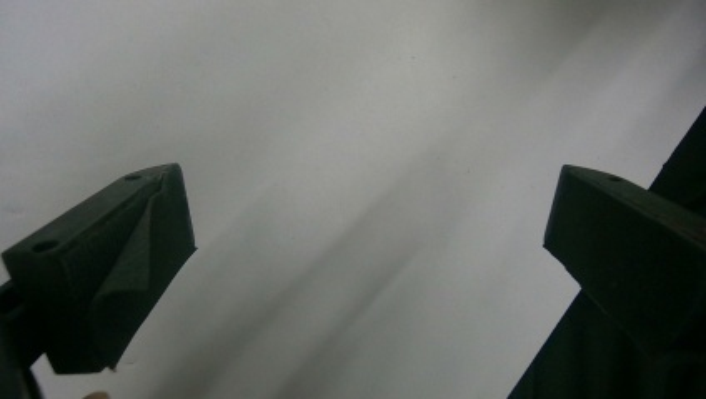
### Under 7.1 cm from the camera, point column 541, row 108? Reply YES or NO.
NO.

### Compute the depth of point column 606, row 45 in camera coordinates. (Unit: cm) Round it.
17 cm.

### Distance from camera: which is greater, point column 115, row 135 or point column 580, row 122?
Point column 580, row 122.

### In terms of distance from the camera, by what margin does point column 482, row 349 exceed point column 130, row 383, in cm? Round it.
3 cm.

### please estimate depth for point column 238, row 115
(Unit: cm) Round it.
12 cm.

